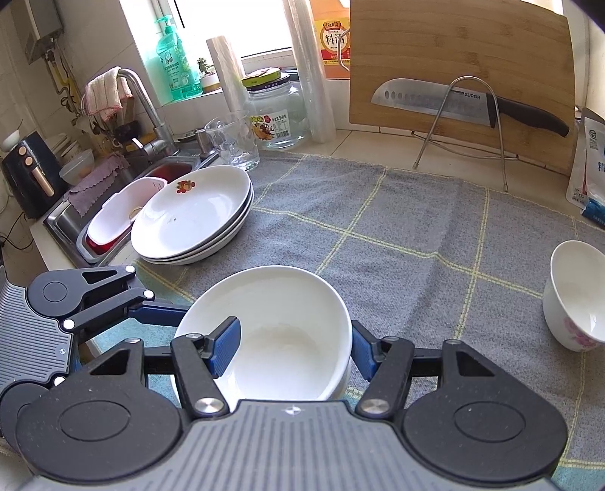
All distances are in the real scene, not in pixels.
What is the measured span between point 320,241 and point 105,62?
3.423 feet

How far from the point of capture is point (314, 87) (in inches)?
16.55

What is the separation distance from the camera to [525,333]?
18.6cm

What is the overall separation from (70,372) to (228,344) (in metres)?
0.093

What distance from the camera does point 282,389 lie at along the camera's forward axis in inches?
5.53

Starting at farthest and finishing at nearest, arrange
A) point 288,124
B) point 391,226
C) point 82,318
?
point 288,124, point 391,226, point 82,318

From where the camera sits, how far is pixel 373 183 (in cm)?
37.2

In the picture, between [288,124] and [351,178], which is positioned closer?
[351,178]

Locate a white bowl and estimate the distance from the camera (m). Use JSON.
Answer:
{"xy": [272, 332], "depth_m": 0.164}

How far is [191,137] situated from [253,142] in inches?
12.81

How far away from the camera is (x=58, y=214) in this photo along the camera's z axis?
0.713 m

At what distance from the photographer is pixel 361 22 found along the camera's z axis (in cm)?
31.1

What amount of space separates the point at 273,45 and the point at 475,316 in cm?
75.2

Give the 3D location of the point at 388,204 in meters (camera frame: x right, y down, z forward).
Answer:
(0.122, -0.069, 0.340)

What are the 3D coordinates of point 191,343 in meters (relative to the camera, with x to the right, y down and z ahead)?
(-0.034, 0.028, 0.087)

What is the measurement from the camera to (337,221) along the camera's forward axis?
13.34 inches

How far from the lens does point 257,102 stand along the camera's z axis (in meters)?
0.450

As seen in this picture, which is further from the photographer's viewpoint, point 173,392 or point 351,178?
point 351,178
